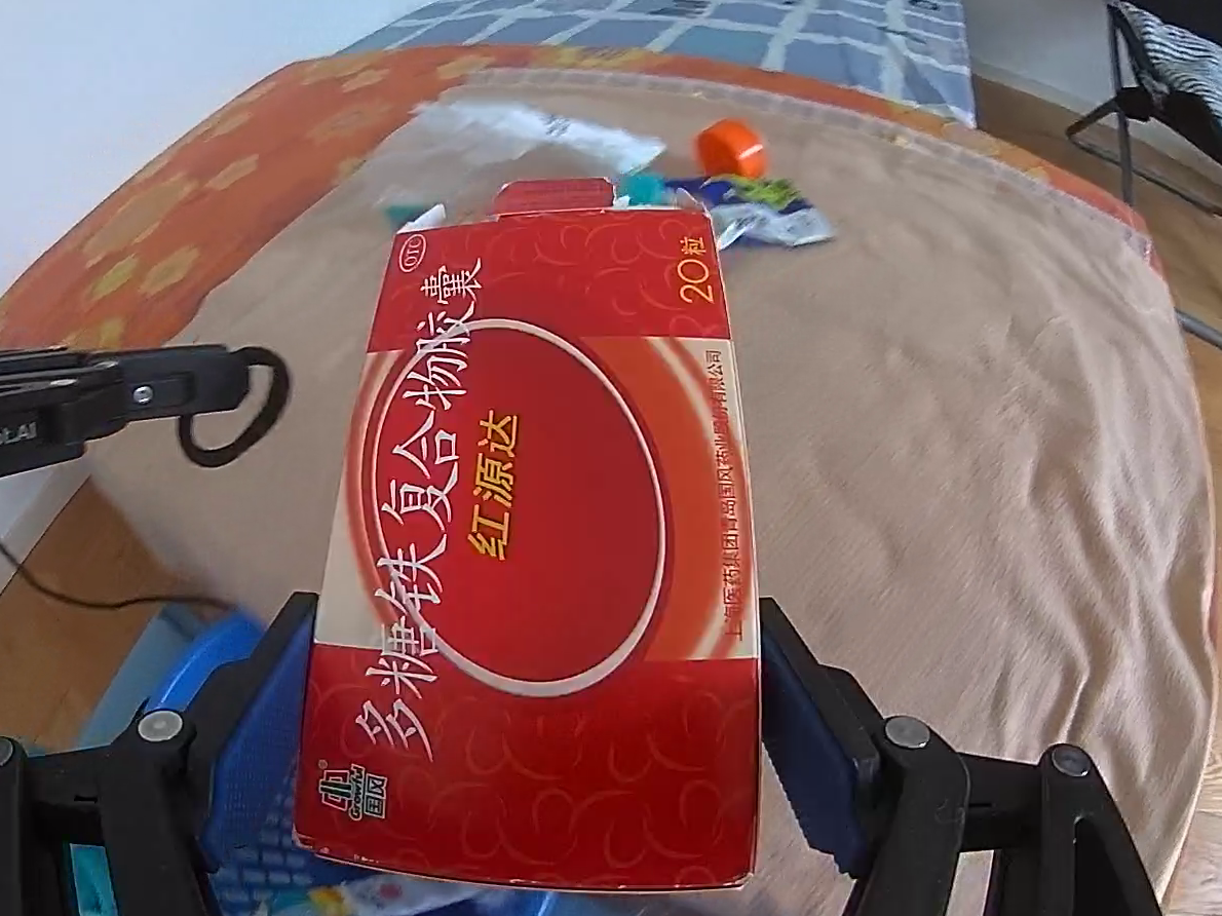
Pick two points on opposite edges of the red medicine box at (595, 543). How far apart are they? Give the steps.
Physical span ≈ 7.2 cm
Opposite edges: (330, 535), (753, 548)
Apparent span = √((753 - 330)² + (548 - 535)²) = 423 px
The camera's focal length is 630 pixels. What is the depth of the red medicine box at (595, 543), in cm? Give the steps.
Distance from the camera = focal length · physical span / apparent span = 630 · 7.2 / 423 = 10.7 cm
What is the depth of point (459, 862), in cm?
7.9
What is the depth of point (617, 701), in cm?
8.9
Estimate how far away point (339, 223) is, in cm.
44.7
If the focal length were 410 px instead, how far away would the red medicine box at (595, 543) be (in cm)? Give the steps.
Distance from the camera = focal length · physical span / apparent span = 410 · 7.2 / 423 = 7.0 cm
